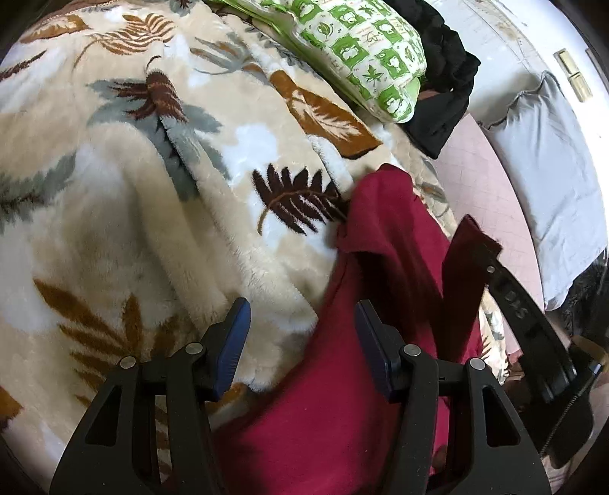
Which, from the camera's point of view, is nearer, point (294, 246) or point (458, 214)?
point (294, 246)

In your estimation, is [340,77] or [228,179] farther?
[340,77]

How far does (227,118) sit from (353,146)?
0.168 meters

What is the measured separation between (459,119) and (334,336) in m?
0.462

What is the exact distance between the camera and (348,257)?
183 mm

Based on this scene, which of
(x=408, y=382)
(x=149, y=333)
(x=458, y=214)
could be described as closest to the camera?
(x=408, y=382)

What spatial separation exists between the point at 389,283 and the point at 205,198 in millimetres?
142

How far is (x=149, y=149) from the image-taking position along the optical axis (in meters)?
0.107

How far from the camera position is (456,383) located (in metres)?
0.061

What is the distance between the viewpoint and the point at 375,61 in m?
0.223

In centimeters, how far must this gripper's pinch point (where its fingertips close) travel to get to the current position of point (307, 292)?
2.9

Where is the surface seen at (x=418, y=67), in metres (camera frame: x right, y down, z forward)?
(0.170, -0.264, 0.232)

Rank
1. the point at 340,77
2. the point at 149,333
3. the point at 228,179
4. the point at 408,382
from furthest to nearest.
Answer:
the point at 340,77 → the point at 228,179 → the point at 149,333 → the point at 408,382

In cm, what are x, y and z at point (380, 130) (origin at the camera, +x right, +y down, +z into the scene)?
(13.5, -20.5, 35.0)

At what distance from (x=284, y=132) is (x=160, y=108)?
114 millimetres

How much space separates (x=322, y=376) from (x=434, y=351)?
127mm

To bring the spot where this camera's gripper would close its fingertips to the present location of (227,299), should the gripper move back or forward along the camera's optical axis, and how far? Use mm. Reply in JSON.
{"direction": "back", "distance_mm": 21}

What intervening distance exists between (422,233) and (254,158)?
0.723 ft

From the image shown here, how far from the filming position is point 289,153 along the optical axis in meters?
0.193

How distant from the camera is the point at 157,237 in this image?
9.9 cm

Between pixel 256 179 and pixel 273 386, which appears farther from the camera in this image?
pixel 256 179

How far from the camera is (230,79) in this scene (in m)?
0.186

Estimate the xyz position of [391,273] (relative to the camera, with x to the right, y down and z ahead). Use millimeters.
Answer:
(67, 19, 168)

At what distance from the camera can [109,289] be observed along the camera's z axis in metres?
0.081

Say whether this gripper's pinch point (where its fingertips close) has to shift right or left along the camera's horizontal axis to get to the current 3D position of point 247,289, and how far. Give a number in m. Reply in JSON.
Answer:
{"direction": "left", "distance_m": 0.028}

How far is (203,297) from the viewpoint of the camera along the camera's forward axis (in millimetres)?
103

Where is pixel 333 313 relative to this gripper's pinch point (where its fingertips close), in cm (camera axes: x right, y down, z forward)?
(2.1, 0.6, 1.4)
